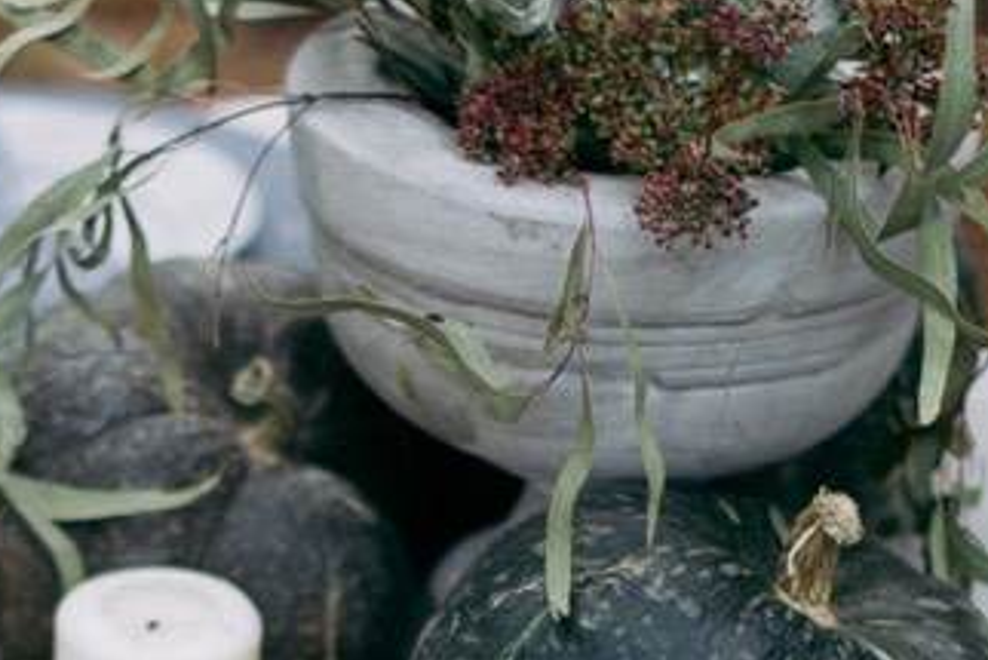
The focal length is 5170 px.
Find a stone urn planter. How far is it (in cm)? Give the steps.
Position in the image: (504, 274)
Opposite edges: (302, 188), (872, 397)
Span in the image = √((872 - 302)² + (397 - 188)²) = 607 px
True span ≈ 19.3 cm
Depth = focal length × true span / span in the image = 5170 × 19.3 / 607 = 164.4 cm
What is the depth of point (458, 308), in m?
1.648
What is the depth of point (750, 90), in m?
1.593
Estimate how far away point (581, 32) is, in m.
1.590
